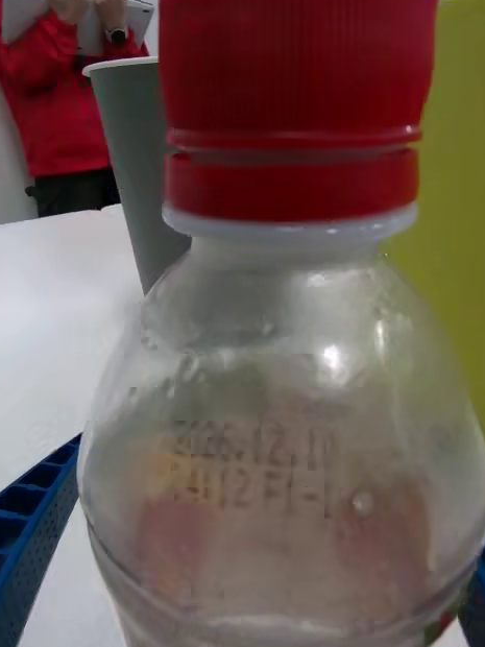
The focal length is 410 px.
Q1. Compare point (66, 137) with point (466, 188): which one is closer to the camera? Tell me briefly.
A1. Point (466, 188) is closest.

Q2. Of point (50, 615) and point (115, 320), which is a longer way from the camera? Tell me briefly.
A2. The farther one is point (115, 320).

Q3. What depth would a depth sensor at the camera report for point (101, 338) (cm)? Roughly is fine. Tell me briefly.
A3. Around 41 centimeters.

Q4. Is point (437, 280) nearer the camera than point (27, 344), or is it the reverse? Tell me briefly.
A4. Point (437, 280) is closer.

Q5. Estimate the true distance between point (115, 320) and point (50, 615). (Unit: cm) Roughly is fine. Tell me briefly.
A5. approx 30 centimeters

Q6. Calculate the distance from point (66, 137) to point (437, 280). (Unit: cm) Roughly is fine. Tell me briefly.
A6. ~126 centimeters

